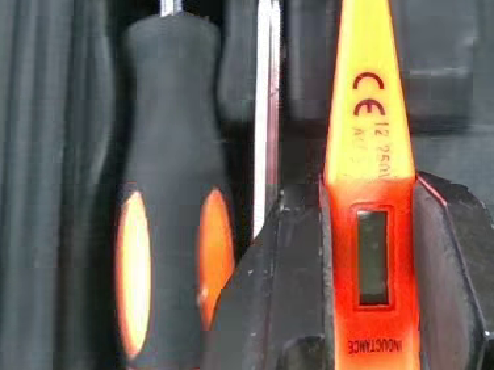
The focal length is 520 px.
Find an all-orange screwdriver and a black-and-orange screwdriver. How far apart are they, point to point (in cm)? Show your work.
All-orange screwdriver: at (365, 148), depth: about 9.1 cm
Black-and-orange screwdriver: at (170, 280), depth: about 10.2 cm
Difference across the image: about 4.6 cm
Depth difference = 10.2 - 9.1 = 1.1 cm
Total distance = sqrt(difference across the image^2 + depth difference^2) = sqrt(4.6^2 + 1.1^2) = 4.7 cm
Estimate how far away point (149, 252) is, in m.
0.103
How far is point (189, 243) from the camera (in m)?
0.104
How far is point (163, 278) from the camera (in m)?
0.102
